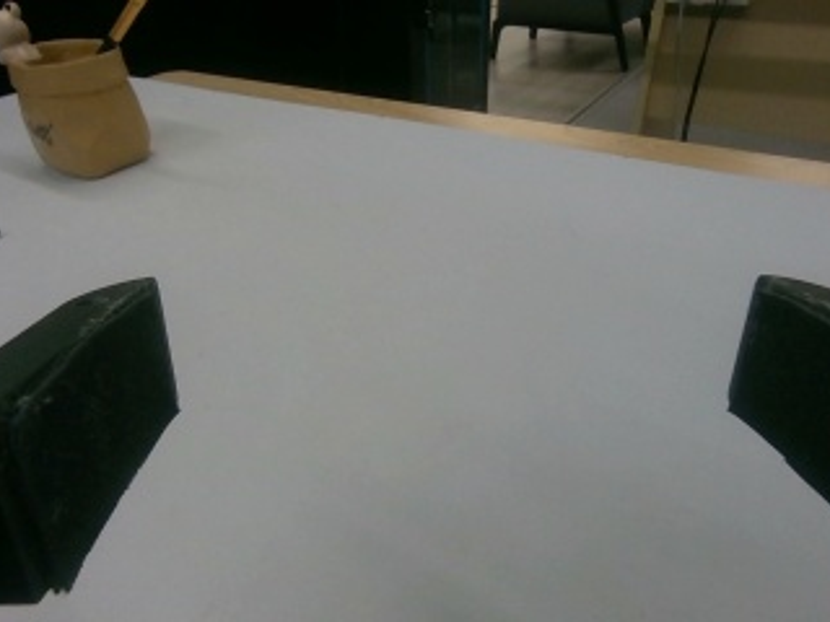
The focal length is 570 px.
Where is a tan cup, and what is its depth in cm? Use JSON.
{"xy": [79, 99], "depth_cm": 36.6}
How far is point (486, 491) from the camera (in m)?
0.18
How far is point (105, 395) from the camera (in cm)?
7.2
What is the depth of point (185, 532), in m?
0.17
